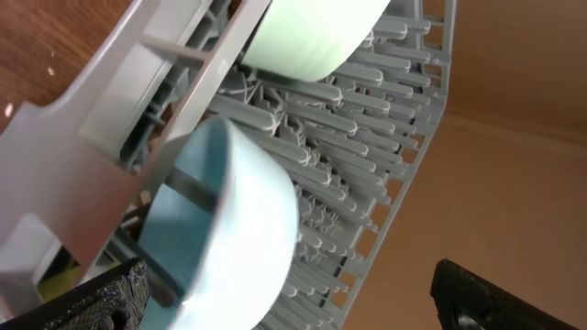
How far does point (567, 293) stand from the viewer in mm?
551

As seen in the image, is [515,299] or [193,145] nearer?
[515,299]

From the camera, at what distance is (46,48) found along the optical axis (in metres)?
0.149

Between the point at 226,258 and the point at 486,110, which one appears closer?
the point at 226,258

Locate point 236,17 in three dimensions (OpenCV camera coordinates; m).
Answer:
(-0.021, -0.056, 0.114)

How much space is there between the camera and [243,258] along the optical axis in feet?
0.380

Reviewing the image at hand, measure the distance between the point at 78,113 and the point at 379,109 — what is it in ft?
0.898

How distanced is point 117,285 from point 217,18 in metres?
0.118

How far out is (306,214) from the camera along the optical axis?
0.408 m

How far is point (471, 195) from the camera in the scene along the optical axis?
66.7cm

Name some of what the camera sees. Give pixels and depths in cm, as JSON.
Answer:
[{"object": "bowl", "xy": [244, 228], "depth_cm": 11.4}]

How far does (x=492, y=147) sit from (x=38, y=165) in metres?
0.807

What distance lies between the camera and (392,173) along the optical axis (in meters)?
0.549

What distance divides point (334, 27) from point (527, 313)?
12.5cm

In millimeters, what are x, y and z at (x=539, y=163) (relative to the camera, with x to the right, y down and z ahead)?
(543, -1, 642)

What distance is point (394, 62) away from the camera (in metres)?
0.324

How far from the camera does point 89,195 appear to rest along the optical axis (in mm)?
112
